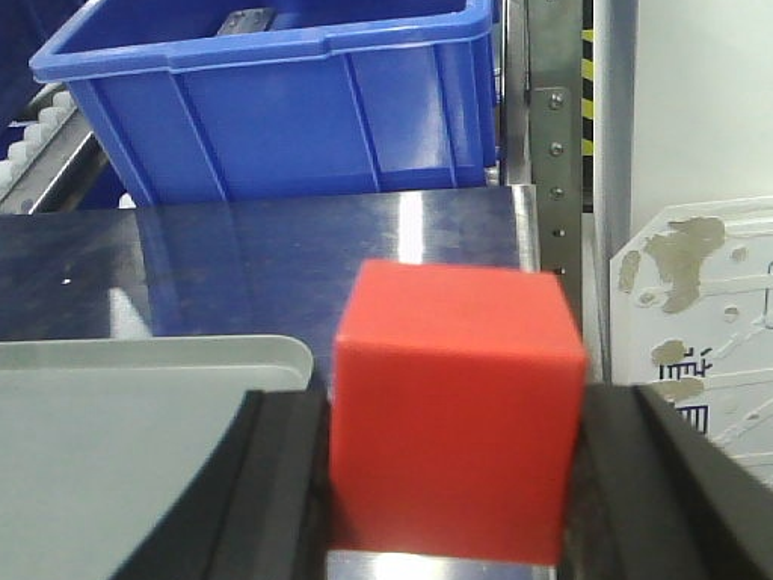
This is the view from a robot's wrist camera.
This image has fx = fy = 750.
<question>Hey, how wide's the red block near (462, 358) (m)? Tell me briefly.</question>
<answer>Width-wise, the red block near (462, 358) comes in at 0.032 m.</answer>
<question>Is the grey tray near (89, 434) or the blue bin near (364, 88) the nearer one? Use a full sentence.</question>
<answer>The nearer to the camera, of the grey tray near (89, 434) and the blue bin near (364, 88), is the grey tray.</answer>
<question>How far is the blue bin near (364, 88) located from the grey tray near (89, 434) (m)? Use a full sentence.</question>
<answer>distance from the blue bin near (364, 88) to the grey tray near (89, 434) is roughly 0.300 m</answer>
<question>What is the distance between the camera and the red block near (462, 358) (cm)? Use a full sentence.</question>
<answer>In camera coordinates, the red block near (462, 358) has a depth of 9.3 cm.</answer>
